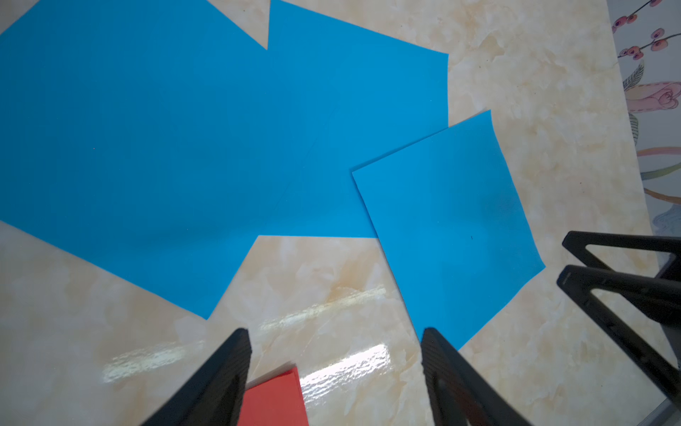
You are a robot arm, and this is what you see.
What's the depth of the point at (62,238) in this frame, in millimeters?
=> about 147mm
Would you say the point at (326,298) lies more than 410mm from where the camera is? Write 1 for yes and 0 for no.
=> 0
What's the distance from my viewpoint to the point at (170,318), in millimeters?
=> about 162mm
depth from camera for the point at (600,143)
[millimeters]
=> about 351mm
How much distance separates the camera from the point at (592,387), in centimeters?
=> about 30.0cm
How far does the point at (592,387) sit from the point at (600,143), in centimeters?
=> about 31.3cm
